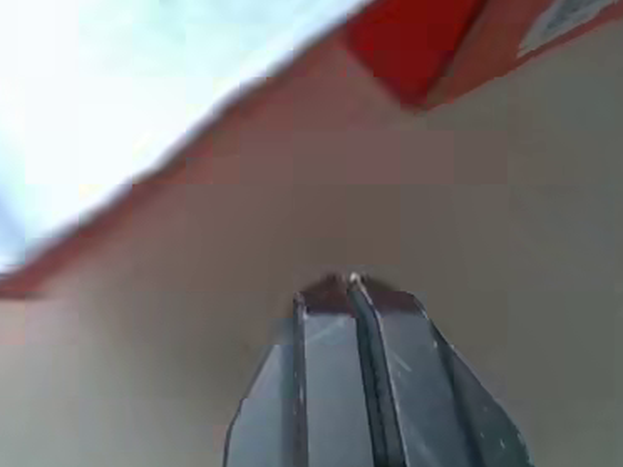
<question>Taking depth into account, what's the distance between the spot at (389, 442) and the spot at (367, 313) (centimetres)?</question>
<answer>1.9 centimeters.</answer>
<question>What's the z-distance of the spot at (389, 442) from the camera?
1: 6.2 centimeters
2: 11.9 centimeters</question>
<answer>1</answer>
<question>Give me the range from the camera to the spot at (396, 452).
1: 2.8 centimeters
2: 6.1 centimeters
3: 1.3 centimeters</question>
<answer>2</answer>
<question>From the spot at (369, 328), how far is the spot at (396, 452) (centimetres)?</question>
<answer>1.7 centimeters.</answer>
